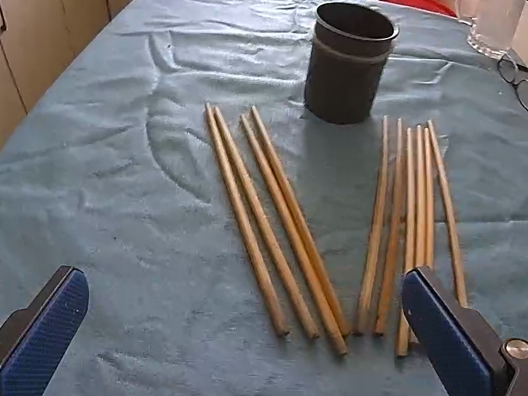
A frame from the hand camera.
The true width of the dark cylindrical holder at <347, 79> is 2.7 in.
Comparing the blue cloth at <176, 384> with the brown wooden chopstick at <250, 243>, the nearer to the camera is the blue cloth.
The depth of the dark cylindrical holder at <347, 79> is 12.8 in.
